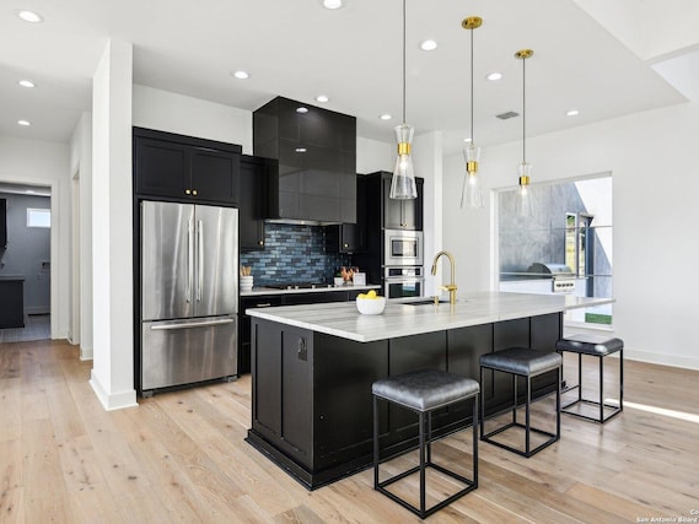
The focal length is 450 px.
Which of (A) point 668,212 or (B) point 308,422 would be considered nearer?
(B) point 308,422

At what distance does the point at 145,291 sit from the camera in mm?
3808

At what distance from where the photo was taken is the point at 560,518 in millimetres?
2029

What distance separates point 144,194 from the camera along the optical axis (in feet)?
12.6

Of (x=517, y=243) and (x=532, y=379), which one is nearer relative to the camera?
(x=532, y=379)

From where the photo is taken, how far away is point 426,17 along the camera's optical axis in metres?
3.18

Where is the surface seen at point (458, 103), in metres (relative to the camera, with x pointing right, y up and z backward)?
(1.20, 1.74, -4.92)

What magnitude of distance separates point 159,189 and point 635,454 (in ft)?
13.3

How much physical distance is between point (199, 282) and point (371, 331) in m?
2.53

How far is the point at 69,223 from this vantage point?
21.3 ft

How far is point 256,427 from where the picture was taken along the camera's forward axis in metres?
2.87

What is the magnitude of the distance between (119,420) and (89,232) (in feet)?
9.57

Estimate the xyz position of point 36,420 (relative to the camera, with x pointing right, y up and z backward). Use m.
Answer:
(-2.30, -1.16, -3.28)

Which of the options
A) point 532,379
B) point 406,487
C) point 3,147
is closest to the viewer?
point 406,487

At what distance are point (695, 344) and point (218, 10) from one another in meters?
5.56

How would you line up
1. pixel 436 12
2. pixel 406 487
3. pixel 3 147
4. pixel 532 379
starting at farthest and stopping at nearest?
pixel 3 147 → pixel 532 379 → pixel 436 12 → pixel 406 487

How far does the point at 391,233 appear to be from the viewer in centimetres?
586

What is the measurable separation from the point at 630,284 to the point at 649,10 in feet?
9.55

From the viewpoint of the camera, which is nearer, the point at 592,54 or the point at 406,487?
the point at 406,487

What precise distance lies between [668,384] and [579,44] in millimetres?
3172

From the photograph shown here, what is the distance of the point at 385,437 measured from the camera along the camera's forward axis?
263cm

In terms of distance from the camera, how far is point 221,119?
500 cm

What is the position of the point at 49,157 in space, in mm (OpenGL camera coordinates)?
(-4288, 1494, -6396)
